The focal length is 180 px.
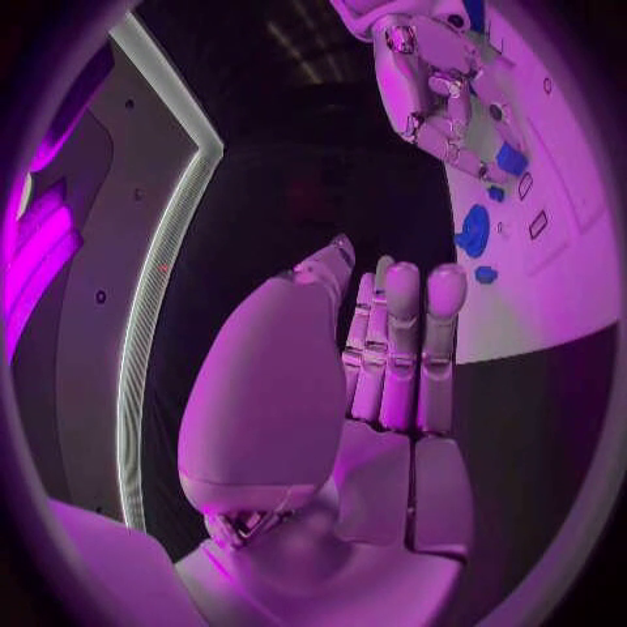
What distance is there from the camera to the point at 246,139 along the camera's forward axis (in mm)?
1309

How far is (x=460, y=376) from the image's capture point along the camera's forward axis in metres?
0.22

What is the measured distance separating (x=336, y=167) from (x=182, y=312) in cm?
128.5

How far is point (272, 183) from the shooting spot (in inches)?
39.71

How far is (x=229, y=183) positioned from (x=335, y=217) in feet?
3.33

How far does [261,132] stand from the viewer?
47.64 inches

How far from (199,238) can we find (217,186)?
1.415 ft

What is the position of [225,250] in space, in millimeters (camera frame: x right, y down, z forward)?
(-586, -320, 1030)

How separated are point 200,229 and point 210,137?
97.3 cm

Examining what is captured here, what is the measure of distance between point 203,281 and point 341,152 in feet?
3.60

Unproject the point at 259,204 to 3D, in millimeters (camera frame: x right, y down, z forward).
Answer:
(-358, -543, 1005)

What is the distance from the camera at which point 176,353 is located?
1019mm

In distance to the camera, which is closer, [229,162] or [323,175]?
[323,175]

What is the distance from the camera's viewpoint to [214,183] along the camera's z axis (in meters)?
1.30

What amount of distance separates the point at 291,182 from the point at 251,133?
912mm

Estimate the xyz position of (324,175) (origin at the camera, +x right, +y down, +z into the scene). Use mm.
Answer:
(46, -611, 881)

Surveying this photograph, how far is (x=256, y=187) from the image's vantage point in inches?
41.64

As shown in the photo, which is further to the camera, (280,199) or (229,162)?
(229,162)

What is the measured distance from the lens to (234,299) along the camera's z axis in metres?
0.92

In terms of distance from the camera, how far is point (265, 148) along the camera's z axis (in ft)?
3.75
